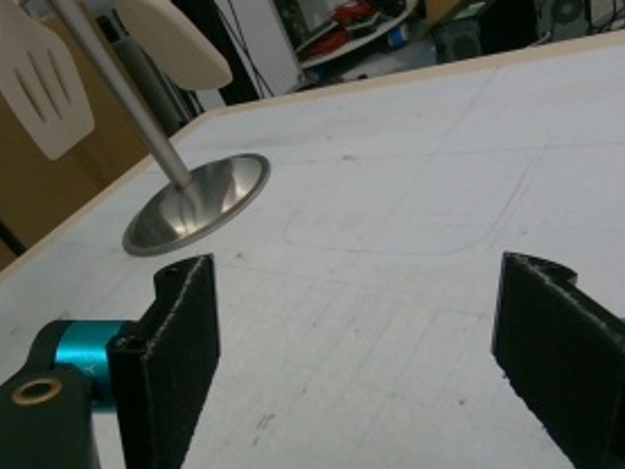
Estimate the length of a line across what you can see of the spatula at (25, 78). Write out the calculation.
True span ≈ 6.1 cm
Edges: (1, 91), (69, 57)
Apparent span = √((69 − 1)² + (91 − 57)²) = 76 px
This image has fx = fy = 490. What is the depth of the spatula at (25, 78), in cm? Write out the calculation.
Distance = focal length × true span ÷ apparent span = 490 × 6.1 ÷ 76 = 39.3 cm
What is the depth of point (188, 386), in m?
0.084
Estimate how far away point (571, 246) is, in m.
0.215
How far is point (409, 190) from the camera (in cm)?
30.5
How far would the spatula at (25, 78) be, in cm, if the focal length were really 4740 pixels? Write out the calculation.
Distance = focal length × true span ÷ apparent span = 4740 × 6.1 ÷ 76 = 380.4 cm
